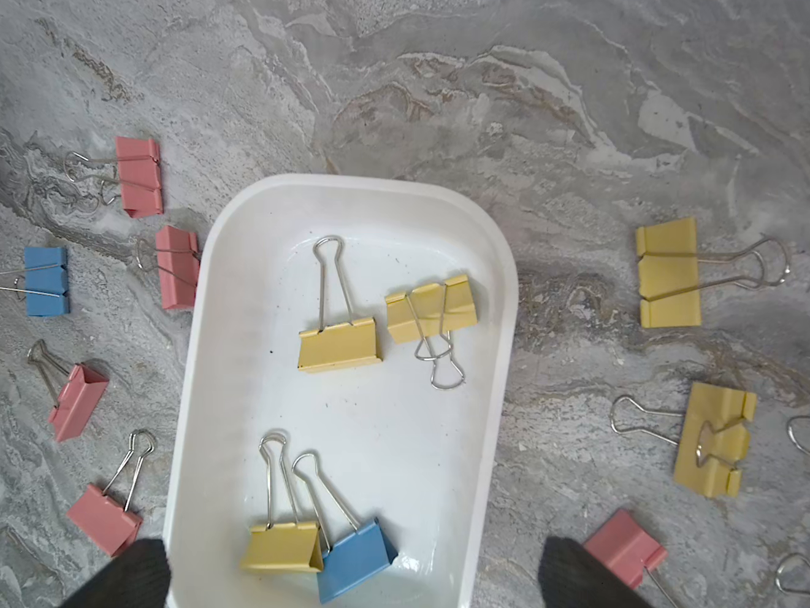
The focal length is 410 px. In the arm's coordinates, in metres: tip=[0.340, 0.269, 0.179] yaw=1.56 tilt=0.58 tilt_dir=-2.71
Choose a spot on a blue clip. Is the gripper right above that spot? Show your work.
Blue clip: at (357, 556)
Going straight down, the gripper lands at: (431, 429)
Error right in the picture ≈ -0.043 m
Error up in the picture ≈ -0.072 m
Picture right, in the arm's axes = (cos(yaw), sin(yaw)) = (cos(1.56), sin(1.56)) = (0.011, 1.000)
Picture up, in the arm's axes = (-sin(yaw), cos(yaw)) = (-1.000, 0.011)
Move = error right × picture right + error up × picture up = -0.043 × (0.011, 1.000) + (-0.072) × (-1.000, 0.011) = (0.072, -0.044) m
Target = tip + move = (0.340, 0.269) + (0.072, -0.044) = (0.412, 0.225) m
Distance to move = √(0.072² + (-0.044)²) = 0.084 m
Lined up (within 0.02 m)? 0.084 ≥ 0.02, so no
